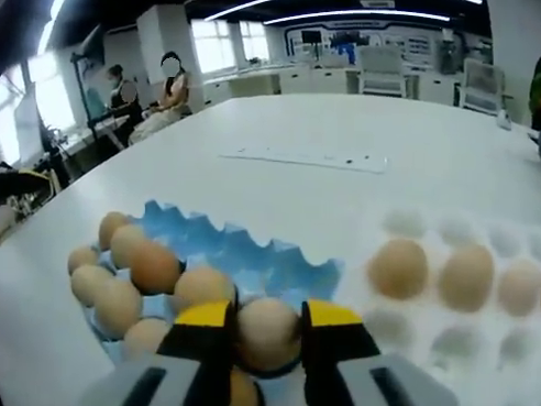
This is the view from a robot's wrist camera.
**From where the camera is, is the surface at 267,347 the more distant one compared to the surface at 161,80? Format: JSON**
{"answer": false}

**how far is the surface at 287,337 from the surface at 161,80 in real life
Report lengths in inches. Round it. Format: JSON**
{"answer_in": 183}

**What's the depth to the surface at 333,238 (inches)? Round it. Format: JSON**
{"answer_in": 8}

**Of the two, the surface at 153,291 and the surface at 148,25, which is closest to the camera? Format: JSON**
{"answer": "surface at 153,291"}

